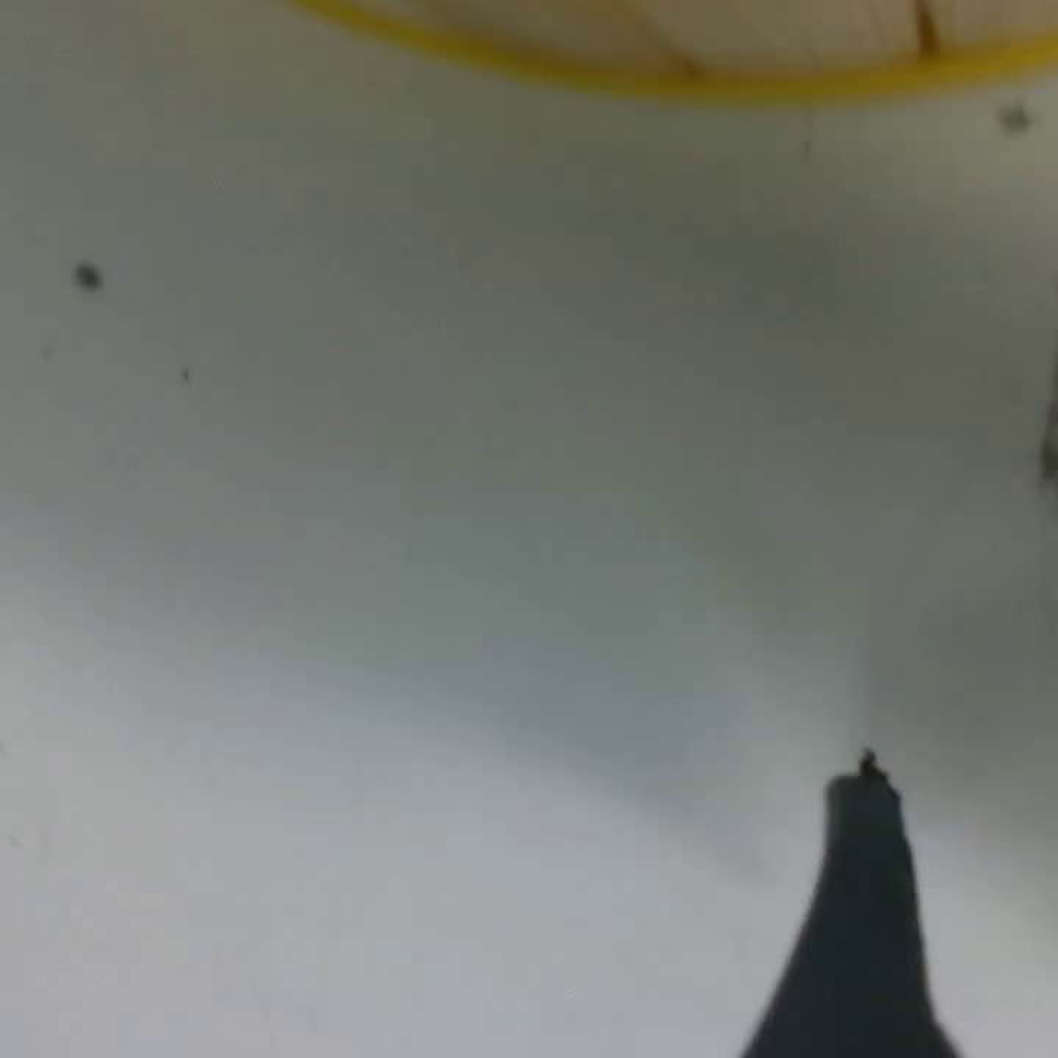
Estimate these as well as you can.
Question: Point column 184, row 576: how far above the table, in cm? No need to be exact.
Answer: 0 centimetres

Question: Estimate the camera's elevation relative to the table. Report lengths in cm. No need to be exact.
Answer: 13 centimetres

